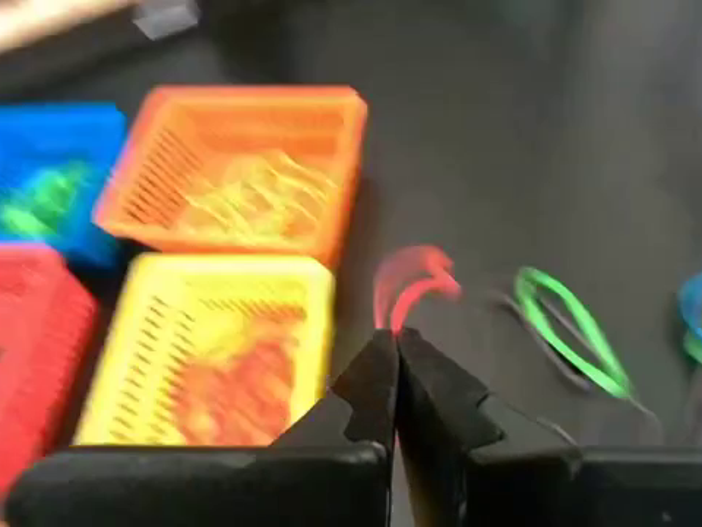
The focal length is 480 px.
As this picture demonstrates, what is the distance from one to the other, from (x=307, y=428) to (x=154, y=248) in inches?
12.80

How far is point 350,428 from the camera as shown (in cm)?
6.1

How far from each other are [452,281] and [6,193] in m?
0.379

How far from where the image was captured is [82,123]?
0.359 meters

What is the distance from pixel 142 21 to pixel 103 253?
252 millimetres

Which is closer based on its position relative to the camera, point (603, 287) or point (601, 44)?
point (603, 287)

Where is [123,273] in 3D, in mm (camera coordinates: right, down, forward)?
(-169, 7, 351)

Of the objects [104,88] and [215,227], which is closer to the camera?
[215,227]

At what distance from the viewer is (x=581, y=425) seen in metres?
0.245

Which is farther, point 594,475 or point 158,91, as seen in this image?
point 158,91

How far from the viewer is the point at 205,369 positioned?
0.972 ft

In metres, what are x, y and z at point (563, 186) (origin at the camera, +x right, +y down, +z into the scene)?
(0.139, -0.050, 0.307)

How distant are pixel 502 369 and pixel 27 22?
60.4 centimetres

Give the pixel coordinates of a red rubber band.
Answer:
[411, 281]

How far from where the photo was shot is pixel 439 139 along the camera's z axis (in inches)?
13.50

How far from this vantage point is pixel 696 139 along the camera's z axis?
30.2 centimetres

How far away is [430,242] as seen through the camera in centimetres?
31.0

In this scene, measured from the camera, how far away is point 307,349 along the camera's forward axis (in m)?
0.234
